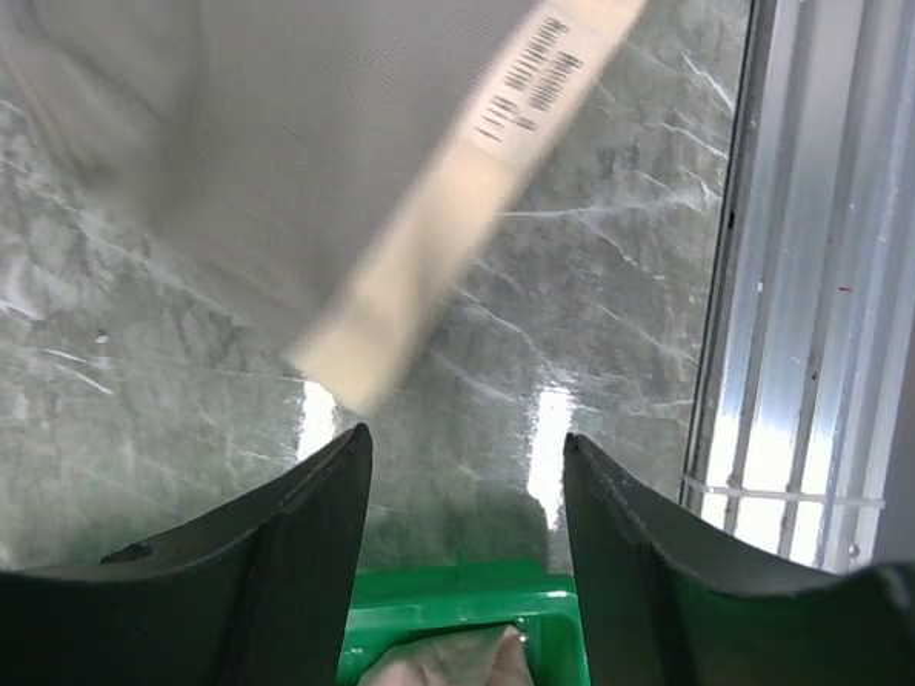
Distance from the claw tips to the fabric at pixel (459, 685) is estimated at 5.5 inches.
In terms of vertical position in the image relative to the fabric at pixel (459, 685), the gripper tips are further up.
